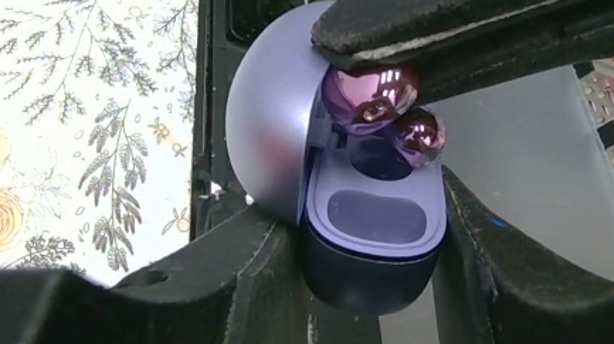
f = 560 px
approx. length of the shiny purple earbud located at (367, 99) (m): 0.016
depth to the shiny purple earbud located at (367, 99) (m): 0.098
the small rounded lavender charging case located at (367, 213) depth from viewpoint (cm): 10.4
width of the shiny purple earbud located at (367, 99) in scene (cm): 1.1
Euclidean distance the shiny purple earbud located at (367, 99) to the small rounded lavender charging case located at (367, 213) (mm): 22
